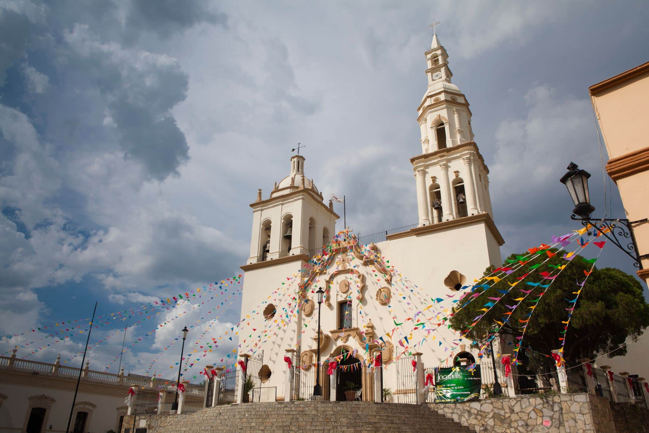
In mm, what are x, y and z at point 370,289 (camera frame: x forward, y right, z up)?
(19797, 1988, -3150)

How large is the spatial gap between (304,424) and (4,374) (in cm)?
1746

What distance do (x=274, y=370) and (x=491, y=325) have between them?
31.0 ft

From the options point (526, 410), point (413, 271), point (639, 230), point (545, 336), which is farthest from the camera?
point (413, 271)

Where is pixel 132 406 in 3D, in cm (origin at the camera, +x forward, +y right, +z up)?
(1759, -739, -732)

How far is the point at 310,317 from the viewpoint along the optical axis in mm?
20422

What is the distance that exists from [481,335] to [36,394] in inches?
842

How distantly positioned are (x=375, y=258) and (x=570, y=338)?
811cm

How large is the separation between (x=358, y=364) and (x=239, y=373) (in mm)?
4907

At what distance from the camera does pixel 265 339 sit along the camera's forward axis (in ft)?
67.2

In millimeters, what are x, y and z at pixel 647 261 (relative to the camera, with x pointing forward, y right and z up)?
(5086, 3592, -502)

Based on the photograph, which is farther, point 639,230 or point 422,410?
point 422,410

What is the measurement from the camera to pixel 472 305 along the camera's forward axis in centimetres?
1503

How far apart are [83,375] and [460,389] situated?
2049 centimetres

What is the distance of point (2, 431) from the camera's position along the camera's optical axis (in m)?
21.1

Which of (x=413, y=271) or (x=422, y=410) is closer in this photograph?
(x=422, y=410)

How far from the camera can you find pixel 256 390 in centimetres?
1920

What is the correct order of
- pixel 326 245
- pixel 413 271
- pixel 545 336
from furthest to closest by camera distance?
pixel 326 245
pixel 413 271
pixel 545 336

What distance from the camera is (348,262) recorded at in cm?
2078

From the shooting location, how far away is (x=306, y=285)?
69.9ft

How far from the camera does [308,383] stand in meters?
18.9

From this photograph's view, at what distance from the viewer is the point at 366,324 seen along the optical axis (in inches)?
749
